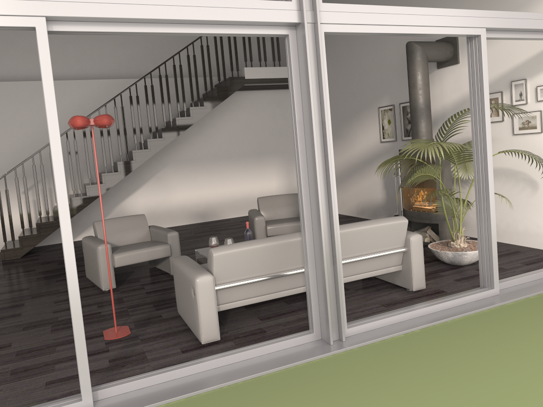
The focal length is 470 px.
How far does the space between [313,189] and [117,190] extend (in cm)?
677

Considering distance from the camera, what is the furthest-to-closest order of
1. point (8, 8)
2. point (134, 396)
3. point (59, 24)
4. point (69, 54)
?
point (69, 54)
point (134, 396)
point (59, 24)
point (8, 8)

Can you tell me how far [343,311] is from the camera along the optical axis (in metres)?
3.34

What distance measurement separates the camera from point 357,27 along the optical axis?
3301 millimetres

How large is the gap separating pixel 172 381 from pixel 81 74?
27.4ft

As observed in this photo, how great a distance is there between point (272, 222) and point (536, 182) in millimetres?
3206

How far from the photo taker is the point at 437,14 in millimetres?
3567

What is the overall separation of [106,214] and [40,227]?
1.48 meters

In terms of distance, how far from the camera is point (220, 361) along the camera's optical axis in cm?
307

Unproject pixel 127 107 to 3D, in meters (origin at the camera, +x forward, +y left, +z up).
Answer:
(9.15, 2.81, 1.52)

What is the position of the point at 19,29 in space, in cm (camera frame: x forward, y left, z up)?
(252, 135, 84)

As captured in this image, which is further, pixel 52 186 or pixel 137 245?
pixel 52 186

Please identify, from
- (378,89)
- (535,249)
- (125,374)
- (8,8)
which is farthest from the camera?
(378,89)

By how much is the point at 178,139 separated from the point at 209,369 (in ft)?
23.1

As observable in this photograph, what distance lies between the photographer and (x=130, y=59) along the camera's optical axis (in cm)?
1010

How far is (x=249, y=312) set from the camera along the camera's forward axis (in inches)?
162

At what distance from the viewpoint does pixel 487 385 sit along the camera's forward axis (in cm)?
260

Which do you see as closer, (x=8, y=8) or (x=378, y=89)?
(x=8, y=8)

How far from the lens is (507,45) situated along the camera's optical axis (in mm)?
5440

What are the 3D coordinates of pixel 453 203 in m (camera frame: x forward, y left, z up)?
(5.00, -1.93, -0.19)

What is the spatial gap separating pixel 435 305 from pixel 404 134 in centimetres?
403

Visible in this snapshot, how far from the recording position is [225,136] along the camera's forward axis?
997cm

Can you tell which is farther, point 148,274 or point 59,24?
point 148,274
